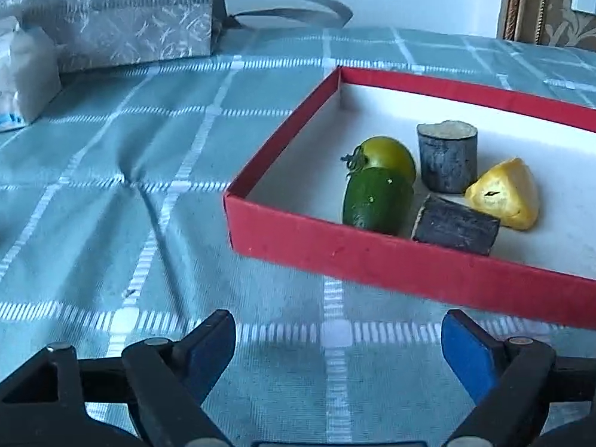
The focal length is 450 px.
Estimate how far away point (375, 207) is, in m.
0.207
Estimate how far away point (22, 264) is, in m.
0.194
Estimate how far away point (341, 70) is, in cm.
33.5
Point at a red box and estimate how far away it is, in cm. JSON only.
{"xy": [266, 231], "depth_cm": 19.5}
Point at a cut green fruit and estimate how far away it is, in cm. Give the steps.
Position in the image: (379, 197)
Endpoints: (345, 192), (410, 206)
Size in the image = sqrt((410 - 345)^2 + (206 - 192)^2) = 66 px
Actual size: about 3.3 cm
Depth = focal length * actual size / size in the image = 450 * 3.3 / 66 = 22.5 cm
